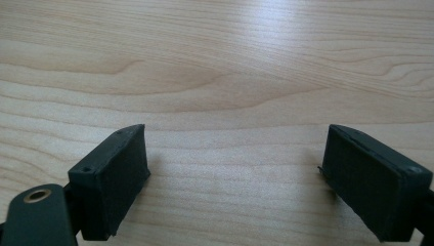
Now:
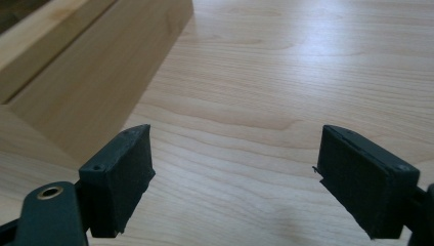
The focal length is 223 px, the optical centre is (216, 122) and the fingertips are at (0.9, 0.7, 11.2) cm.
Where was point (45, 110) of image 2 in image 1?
out of view
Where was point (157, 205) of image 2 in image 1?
out of view
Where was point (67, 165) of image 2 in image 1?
out of view
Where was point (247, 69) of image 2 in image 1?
[94, 2]
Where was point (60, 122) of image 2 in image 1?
out of view
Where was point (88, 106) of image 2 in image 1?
out of view
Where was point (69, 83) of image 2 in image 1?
out of view
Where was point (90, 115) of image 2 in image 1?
out of view
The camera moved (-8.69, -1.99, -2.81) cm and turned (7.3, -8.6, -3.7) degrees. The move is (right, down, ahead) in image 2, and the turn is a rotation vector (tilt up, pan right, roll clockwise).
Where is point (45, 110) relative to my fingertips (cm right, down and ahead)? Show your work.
Match in image 1: out of view, so can't triangulate
Depth by eye: about 12.1 cm
Right of the camera = (x - centre x) * depth / focal length = (45 - 216) * 12.1 / 223 = -9.3 cm
Down from the camera = (y - centre y) * depth / focal length = (110 - 122) * 12.1 / 223 = -0.7 cm
From the fingertips = (right, down, depth) - fingertips = (-9.3, -0.7, 12.1) - (0.9, 0.7, 11.2) = (-10.2, -1.4, 0.9) cm
Between the fingers? no
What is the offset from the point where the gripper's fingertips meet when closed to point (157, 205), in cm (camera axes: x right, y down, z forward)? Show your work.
Match in image 1: out of view, so can't triangulate
Depth by eye: about 14.2 cm
Right of the camera = (x - centre x) * depth / focal length = (157 - 216) * 14.2 / 223 = -3.8 cm
Down from the camera = (y - centre y) * depth / focal length = (205 - 122) * 14.2 / 223 = 5.3 cm
From the fingertips = (right, down, depth) - fingertips = (-3.8, 5.3, 14.2) - (0.9, 0.7, 11.2) = (-4.7, 4.6, 3.0) cm
Between the fingers? no
